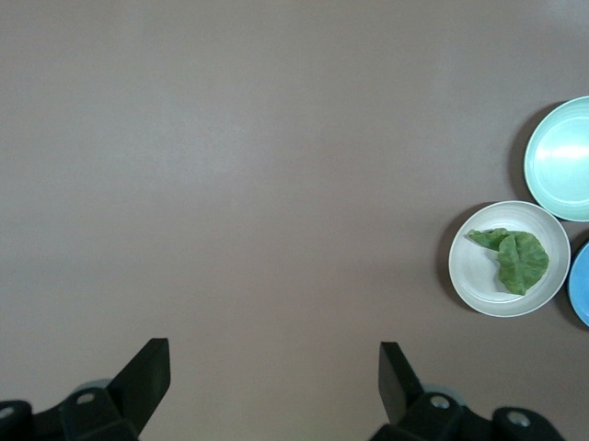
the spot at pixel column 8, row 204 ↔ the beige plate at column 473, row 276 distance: 32.7 in.
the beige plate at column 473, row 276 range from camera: 24.0 in.
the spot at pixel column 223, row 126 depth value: 23.7 in.
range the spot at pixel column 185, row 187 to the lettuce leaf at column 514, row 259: 22.4 in.
